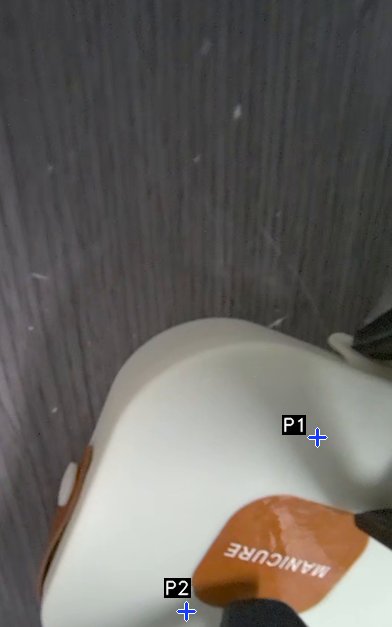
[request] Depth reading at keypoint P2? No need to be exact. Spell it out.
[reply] nine centimetres
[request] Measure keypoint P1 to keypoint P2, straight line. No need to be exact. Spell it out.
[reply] six centimetres
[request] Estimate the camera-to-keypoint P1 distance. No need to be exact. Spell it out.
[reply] eight centimetres
